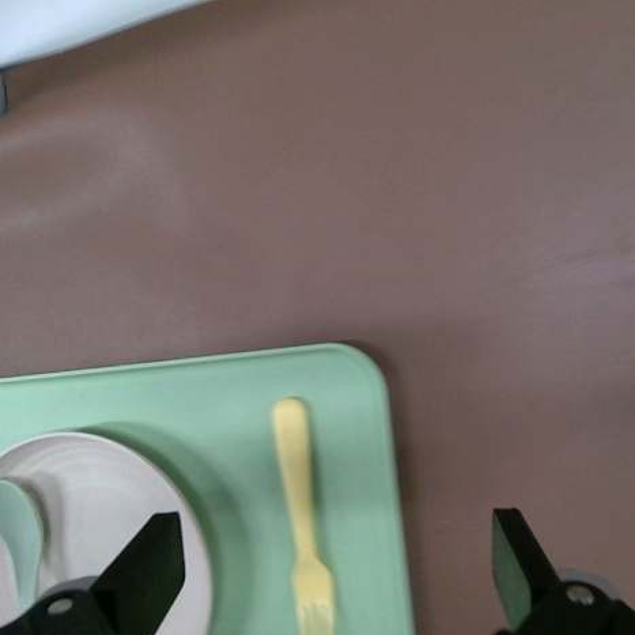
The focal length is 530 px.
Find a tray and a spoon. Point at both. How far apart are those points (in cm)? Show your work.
Tray: pixel (196, 414), depth ≈ 35.4 cm
Spoon: pixel (11, 507), depth ≈ 36.6 cm
Difference in the image plane ≈ 15.1 cm
Depth difference = 36.6 - 35.4 = 1.2 cm
Distance = √(difference in the image plane² + depth difference²) = √(15.1² + 1.2²) = 15.1 cm
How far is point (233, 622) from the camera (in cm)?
35.1
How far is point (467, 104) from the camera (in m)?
0.319
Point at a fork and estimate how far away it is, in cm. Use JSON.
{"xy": [310, 577], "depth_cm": 33.9}
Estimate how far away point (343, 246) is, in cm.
33.5
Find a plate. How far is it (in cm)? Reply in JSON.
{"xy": [95, 488], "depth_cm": 36.7}
